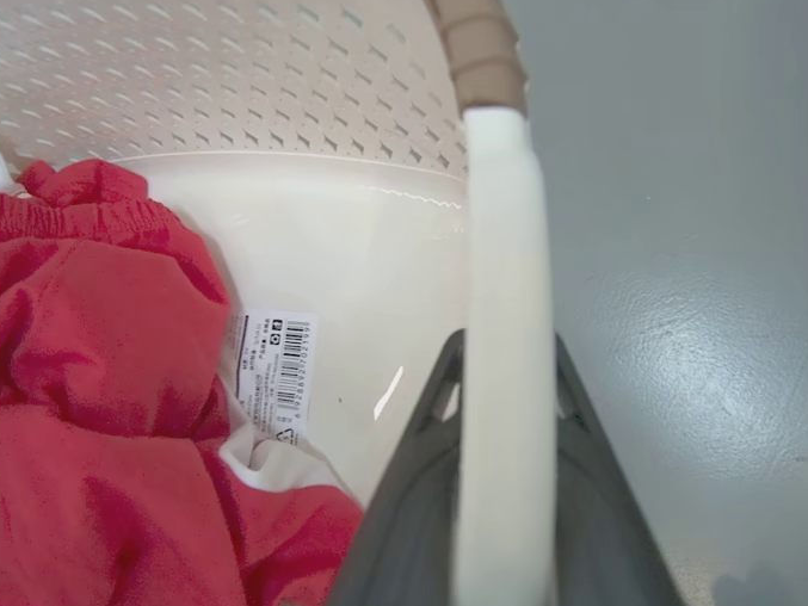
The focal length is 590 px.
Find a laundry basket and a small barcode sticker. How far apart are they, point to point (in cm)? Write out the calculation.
Laundry basket: pixel (221, 29), depth ~ 17.9 cm
Small barcode sticker: pixel (273, 366), depth ~ 24.0 cm
Difference across the image ~ 11.2 cm
Depth difference = 24.0 - 17.9 = 6.1 cm
Distance = sqrt(difference across the image**2 + depth difference**2) = sqrt(11.2**2 + 6.1**2) = 12.8 cm
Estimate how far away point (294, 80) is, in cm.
19.5
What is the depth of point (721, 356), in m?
0.342
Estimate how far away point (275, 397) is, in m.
0.238
